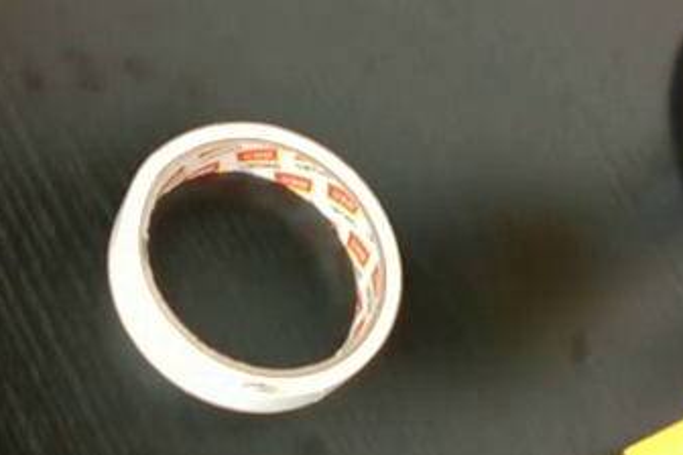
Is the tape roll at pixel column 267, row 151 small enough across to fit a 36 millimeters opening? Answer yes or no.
no
